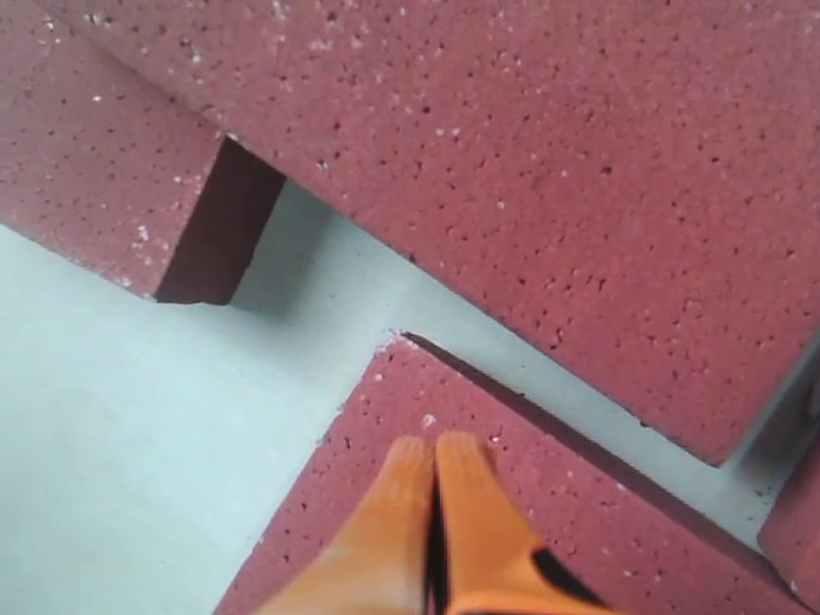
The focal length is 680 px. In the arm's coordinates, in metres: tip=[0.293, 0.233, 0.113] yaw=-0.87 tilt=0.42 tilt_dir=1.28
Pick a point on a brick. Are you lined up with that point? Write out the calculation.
Brick: pixel (118, 179)
Going straight down, the gripper lands at: (497, 415)
Offset right in the image ≈ -0.121 m
Offset up in the image ≈ 0.067 m
Image right, in the arm's axes = (cos(yaw), sin(yaw)) = (cos(-0.87), sin(-0.87)) = (0.645, -0.764)
Image up, in the arm's axes = (-sin(yaw), cos(yaw)) = (0.764, 0.645)
Move = offset right × image right + offset up × image up = -0.121 × (0.645, -0.764) + 0.067 × (0.764, 0.645) = (-0.027, 0.136) m
New position = tip + move = (0.293, 0.233) + (-0.027, 0.136) = (0.266, 0.369) m
Distance to move = √((-0.027)² + 0.136²) = 0.139 m
Lined up (within 0.02 m)? 0.139 ≥ 0.02, so no
